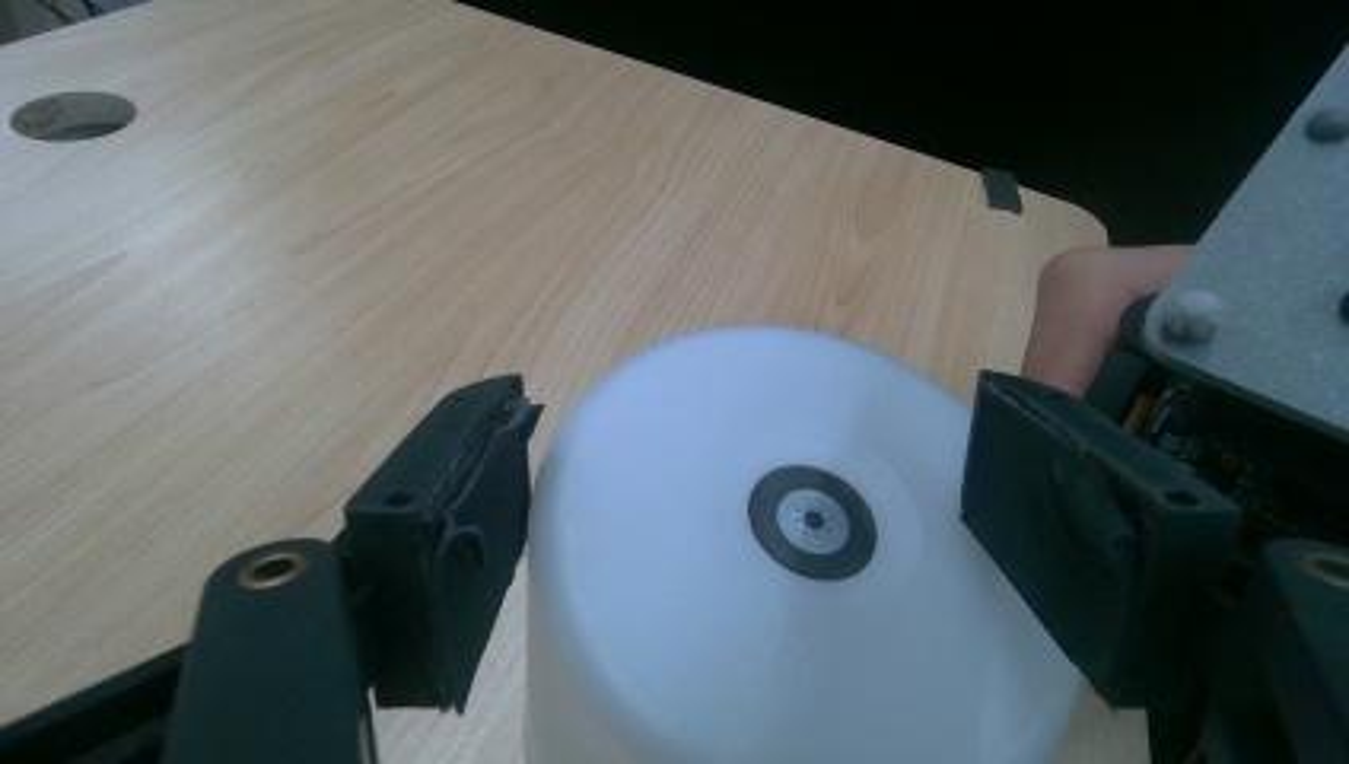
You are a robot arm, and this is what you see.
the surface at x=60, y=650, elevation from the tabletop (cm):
0.0
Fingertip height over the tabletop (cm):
11.8
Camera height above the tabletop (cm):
20.5
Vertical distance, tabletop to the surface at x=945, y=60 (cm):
2.7
